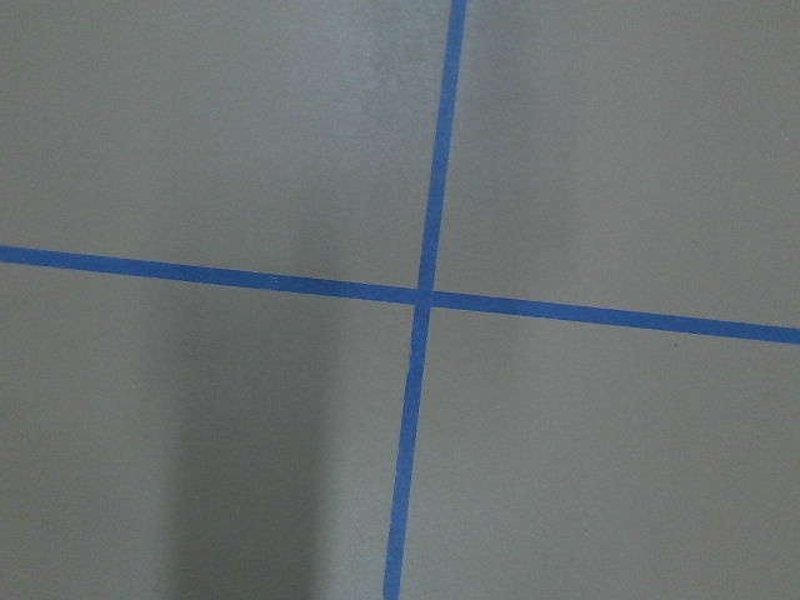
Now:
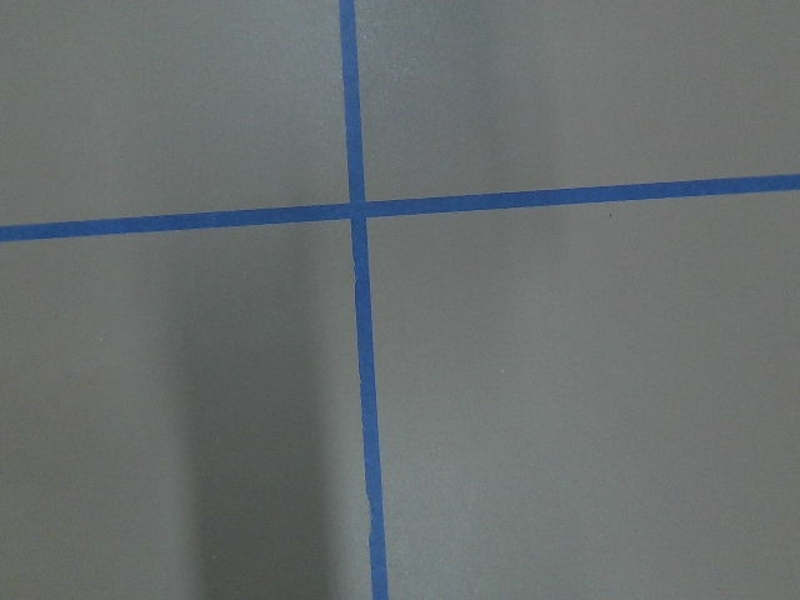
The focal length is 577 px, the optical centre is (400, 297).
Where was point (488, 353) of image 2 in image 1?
[533, 466]
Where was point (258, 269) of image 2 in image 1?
[311, 341]
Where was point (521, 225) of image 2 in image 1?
[586, 340]
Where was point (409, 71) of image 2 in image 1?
[497, 167]
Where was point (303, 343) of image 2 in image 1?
[345, 425]
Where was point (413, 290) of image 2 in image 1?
[467, 389]
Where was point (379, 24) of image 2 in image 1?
[474, 115]
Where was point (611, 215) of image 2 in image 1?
[678, 345]
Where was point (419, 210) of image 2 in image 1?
[485, 308]
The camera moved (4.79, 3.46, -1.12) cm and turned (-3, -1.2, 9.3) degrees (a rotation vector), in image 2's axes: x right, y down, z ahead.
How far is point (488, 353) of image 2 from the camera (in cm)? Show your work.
Match in image 1: (533, 466)
Lens distortion: small
With the camera's turn undone = (533, 466) rotated by (3, 1.2, -9.3) degrees = (567, 410)
Shift in x = 567 − 488 = 79 px
Pixels from centre = 567 − 400 = 167 px
Depth = (focal length × move right − pixels from centre × move ahead) ÷ shift = (577 × 4.79 − 167 × (-1.12)) ÷ 79 = (2763.83 − (-187.04)) ÷ 79 = 2950.87 ÷ 79 = 37.4 cm
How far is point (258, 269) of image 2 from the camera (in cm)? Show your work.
Match in image 1: (311, 341)
Lens distortion: small
With the camera's turn undone = (311, 341) rotated by (3, 1.2, -9.3) degrees = (329, 323)
Shift in x = 329 − 258 = 71 px
Pixels from centre = 329 − 400 = -71 px
Depth = (focal length × move right − pixels from centre × move ahead) ÷ shift = (577 × 4.79 − (-71) × (-1.12)) ÷ 71 = (2763.83 − 79.52) ÷ 71 = 2684.31 ÷ 71 = 37.8 cm
